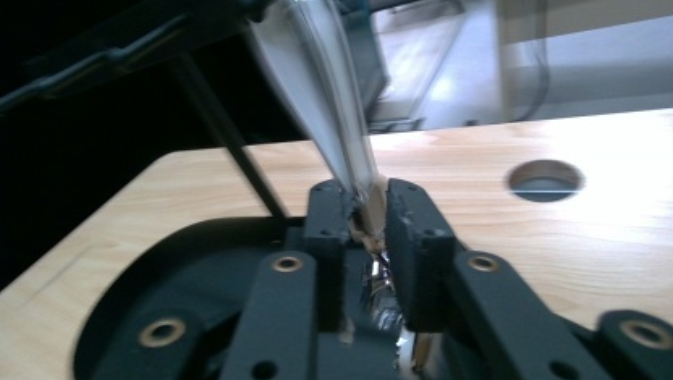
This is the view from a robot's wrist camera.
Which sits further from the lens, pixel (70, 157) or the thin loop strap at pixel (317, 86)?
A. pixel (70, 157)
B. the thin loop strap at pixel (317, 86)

A

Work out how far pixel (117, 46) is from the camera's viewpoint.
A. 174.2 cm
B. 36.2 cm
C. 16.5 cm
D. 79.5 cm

C

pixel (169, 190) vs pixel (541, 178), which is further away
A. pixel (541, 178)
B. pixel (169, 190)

B

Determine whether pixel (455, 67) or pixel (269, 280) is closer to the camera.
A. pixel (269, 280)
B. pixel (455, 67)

A

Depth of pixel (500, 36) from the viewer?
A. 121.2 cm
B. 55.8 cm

A

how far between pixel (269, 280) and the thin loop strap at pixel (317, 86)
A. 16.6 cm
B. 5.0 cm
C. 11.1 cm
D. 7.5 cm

B

